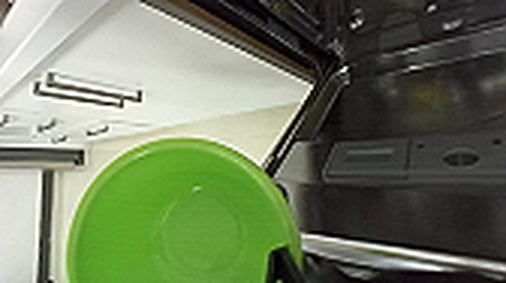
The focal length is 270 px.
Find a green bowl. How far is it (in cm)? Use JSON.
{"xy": [182, 218], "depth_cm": 18.7}
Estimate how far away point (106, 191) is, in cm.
16.8
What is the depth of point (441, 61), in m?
0.57
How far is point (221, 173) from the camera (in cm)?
17.1
